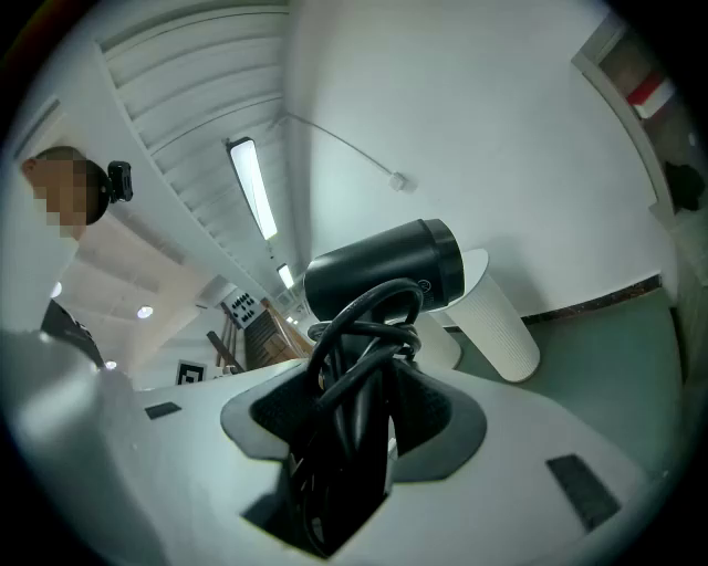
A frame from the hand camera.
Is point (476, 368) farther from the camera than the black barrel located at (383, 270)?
Yes.
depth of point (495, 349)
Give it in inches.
Roughly 26.8 in.
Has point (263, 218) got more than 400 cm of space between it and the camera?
No.
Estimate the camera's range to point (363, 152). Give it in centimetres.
Roughly 95.6 cm.
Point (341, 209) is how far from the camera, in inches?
Roughly 63.0 in.
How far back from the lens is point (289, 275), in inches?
Roughly 133.9 in.
